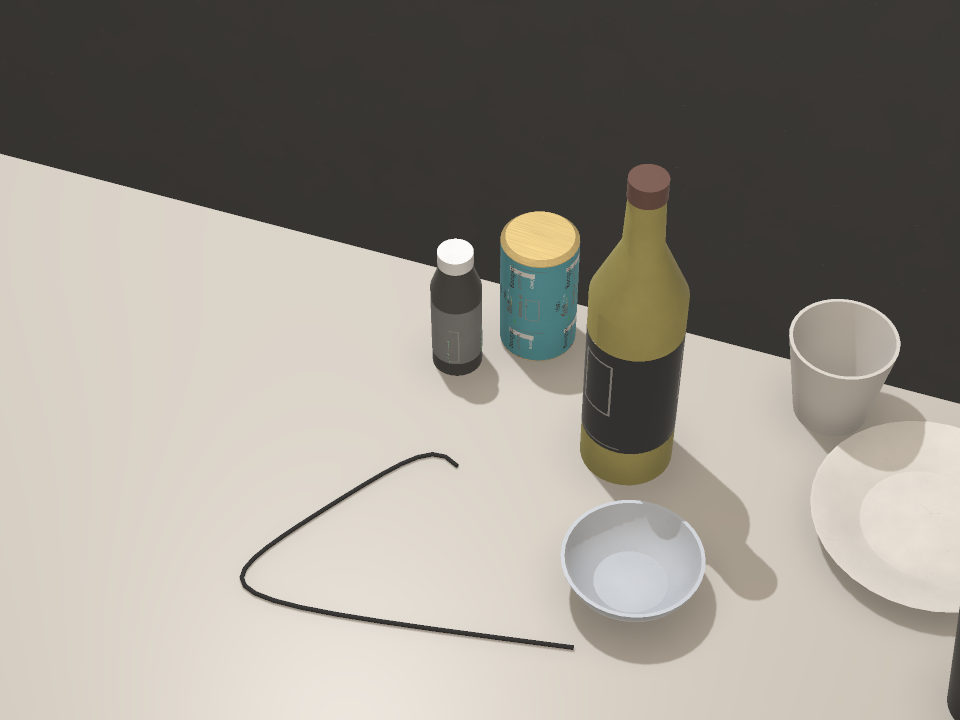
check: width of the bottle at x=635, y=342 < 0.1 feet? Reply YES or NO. NO
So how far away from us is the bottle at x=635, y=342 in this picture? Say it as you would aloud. Four feet
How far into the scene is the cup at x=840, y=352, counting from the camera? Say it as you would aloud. Five feet
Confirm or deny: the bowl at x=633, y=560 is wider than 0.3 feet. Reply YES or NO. YES
